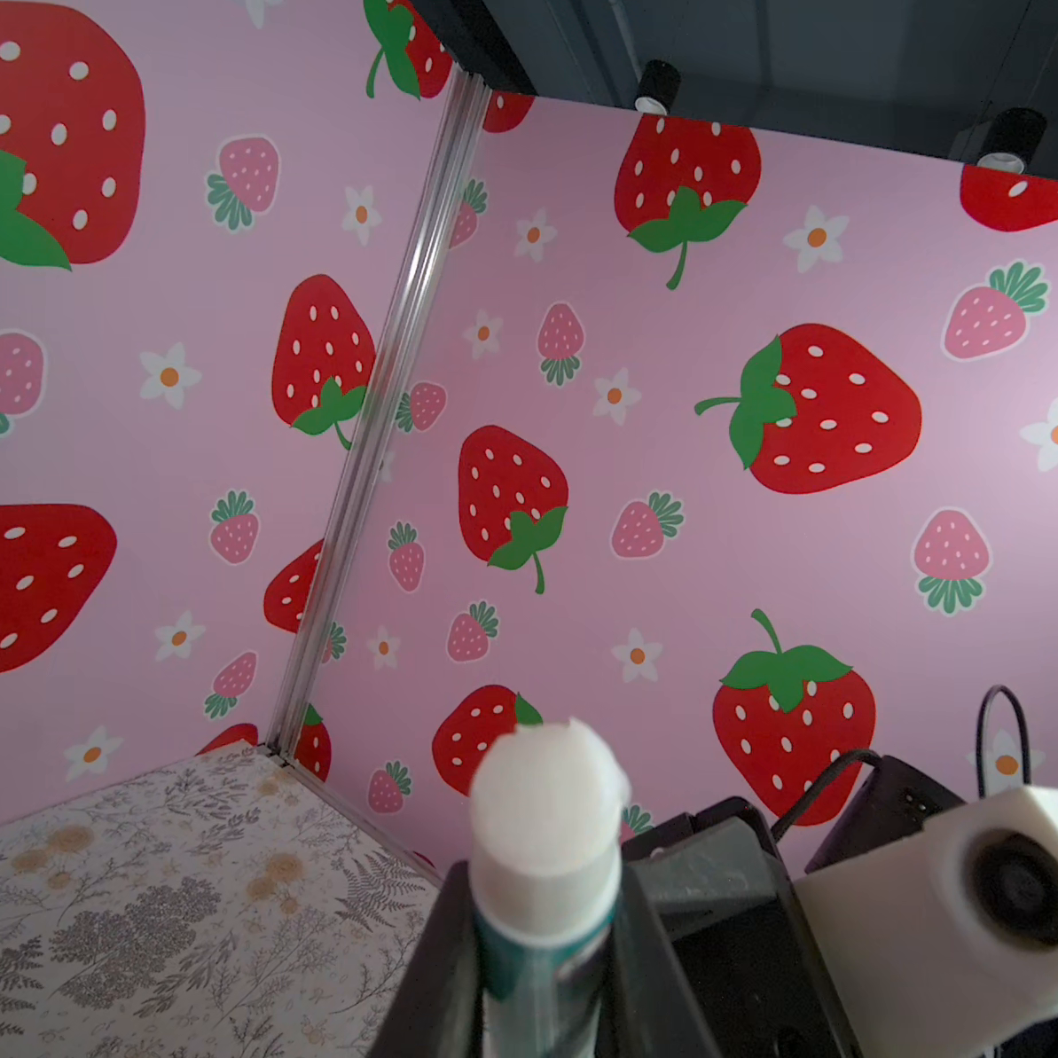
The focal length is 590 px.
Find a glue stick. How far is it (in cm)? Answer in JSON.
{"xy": [546, 801], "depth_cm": 6.4}
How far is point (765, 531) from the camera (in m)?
0.66
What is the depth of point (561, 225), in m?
0.75
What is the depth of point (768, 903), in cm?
15.3
